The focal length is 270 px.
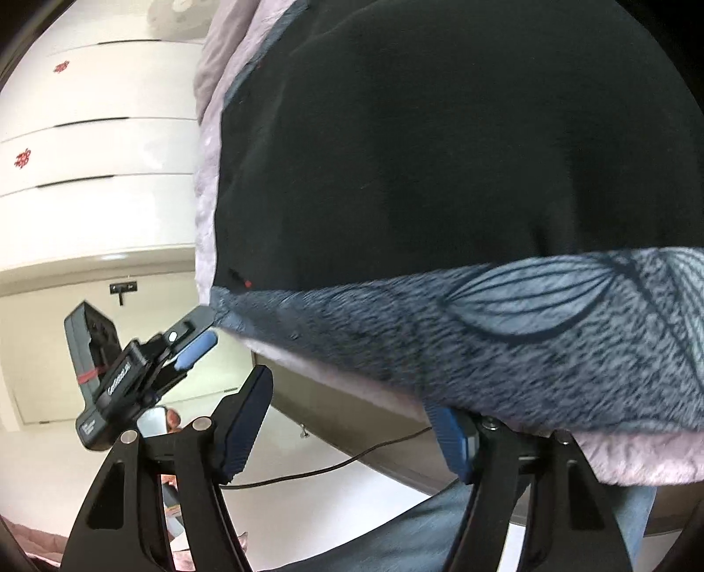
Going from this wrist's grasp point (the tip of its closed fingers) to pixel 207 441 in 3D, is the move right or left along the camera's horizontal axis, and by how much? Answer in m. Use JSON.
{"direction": "left", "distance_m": 0.045}

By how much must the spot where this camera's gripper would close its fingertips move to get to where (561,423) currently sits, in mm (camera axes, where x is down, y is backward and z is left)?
(2, 70, -64)

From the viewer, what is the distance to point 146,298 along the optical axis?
116.0 cm

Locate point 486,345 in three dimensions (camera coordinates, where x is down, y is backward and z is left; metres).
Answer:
(0.015, -0.077, -0.042)

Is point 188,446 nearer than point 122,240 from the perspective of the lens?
Yes

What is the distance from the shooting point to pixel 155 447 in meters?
0.065

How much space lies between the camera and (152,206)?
1001mm

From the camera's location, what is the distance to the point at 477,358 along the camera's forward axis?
0.080 m

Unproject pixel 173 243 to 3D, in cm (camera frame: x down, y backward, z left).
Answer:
(-27.3, -112.1, 87.3)

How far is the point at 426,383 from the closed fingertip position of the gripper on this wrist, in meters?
0.041

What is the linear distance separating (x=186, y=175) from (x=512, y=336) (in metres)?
1.464

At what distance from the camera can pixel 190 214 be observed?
3.748 ft

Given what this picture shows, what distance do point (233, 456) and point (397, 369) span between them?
2.83 inches

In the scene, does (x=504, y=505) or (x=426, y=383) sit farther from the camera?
(x=426, y=383)

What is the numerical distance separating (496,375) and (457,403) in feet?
0.068

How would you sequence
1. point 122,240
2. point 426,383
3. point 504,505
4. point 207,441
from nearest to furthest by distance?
point 504,505 → point 207,441 → point 426,383 → point 122,240

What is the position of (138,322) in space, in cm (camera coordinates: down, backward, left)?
(12.8, -113.9, 113.5)

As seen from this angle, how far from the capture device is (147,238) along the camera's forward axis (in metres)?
1.020

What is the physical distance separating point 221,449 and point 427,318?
0.262 ft

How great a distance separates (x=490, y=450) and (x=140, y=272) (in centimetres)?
155.5

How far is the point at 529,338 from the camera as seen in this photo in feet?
0.220

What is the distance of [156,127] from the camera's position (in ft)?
2.918

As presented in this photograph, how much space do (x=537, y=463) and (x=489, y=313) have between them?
2.00 inches

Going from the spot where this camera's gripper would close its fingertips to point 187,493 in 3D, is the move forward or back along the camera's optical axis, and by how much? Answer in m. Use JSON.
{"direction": "back", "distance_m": 0.082}

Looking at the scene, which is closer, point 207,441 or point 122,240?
point 207,441

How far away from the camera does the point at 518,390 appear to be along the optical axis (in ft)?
0.235

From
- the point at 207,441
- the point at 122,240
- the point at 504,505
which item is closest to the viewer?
the point at 504,505
